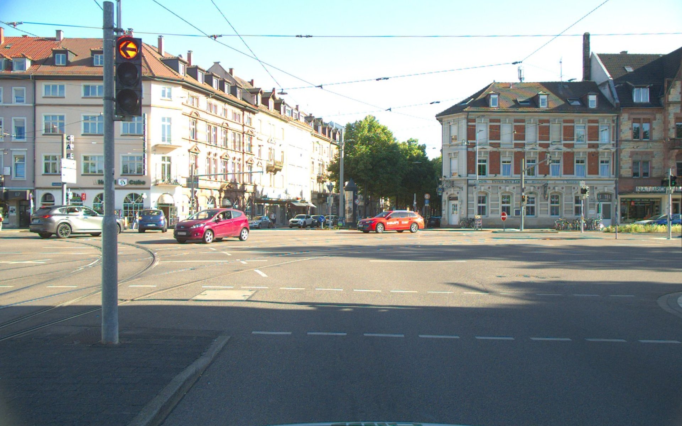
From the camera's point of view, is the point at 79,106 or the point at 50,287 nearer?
the point at 50,287

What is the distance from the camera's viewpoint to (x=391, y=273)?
13.6 metres

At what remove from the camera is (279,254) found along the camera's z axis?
62.3 feet

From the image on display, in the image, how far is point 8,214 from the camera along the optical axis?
5744 centimetres

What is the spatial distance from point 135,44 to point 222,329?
130 inches

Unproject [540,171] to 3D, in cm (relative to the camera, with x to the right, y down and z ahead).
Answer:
(1959, -368, 5808)

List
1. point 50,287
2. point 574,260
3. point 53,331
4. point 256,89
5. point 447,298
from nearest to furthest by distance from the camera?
point 53,331
point 447,298
point 50,287
point 574,260
point 256,89

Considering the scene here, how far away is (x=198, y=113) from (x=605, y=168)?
43211 millimetres

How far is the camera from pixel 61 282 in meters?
11.3

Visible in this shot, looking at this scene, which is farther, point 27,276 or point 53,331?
point 27,276

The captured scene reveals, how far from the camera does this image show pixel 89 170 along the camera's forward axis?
188 ft

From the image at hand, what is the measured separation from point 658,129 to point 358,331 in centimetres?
6075

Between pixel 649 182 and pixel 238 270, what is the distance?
55782 mm

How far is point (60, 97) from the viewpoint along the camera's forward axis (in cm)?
5720

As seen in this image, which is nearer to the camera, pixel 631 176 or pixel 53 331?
pixel 53 331

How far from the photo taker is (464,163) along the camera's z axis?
190 ft

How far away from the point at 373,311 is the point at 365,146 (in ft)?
207

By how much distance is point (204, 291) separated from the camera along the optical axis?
10.1 m

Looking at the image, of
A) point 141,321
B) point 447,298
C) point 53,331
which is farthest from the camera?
point 447,298

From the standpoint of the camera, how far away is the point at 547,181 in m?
57.8

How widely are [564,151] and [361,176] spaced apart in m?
23.5

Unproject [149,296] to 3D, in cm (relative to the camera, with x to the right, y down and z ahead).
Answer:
(-329, 138, 958)

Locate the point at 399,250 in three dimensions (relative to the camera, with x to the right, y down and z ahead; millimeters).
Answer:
(1941, 1412, 20917)
